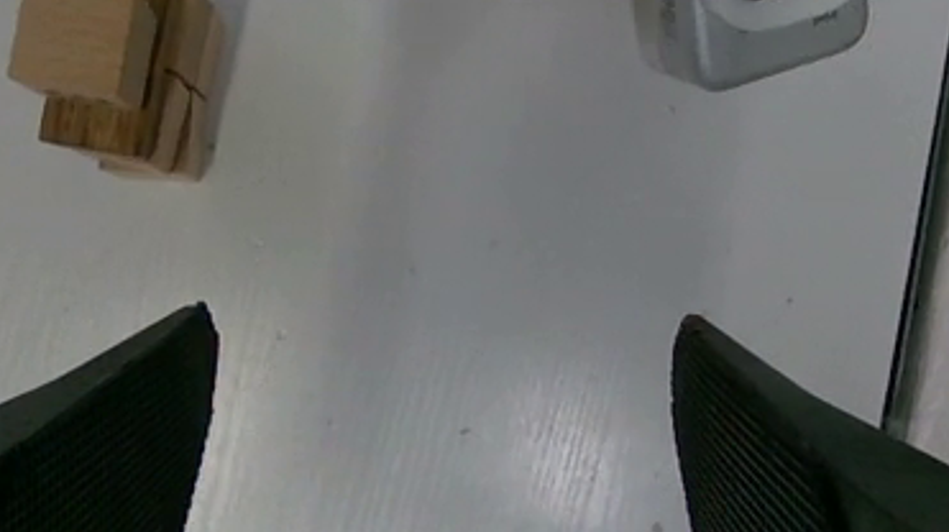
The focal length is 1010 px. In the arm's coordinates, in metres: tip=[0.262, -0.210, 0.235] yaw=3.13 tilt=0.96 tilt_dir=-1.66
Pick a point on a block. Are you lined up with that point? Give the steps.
Block: at (85, 34)
Spot straight below the gripper: (401, 307)
Offset right in the image ≈ -0.088 m
Offset up in the image ≈ 0.074 m
Image right, in the arm's axes = (cos(yaw), sin(yaw)) = (cos(3.13), sin(3.13)) = (-1.000, 0.012)
Image up, in the arm's axes = (-sin(yaw), cos(yaw)) = (-0.012, -1.000)
Move = offset right × image right + offset up × image up = -0.088 × (-1.000, 0.012) + 0.074 × (-0.012, -1.000) = (0.087, -0.075) m
Goal = tip + move = (0.262, -0.210) + (0.087, -0.075) = (0.349, -0.285) m
Length of the move = √(0.087² + (-0.075)²) = 0.115 m
Lined up (within 0.02 m)? 0.115 ≥ 0.02, so no
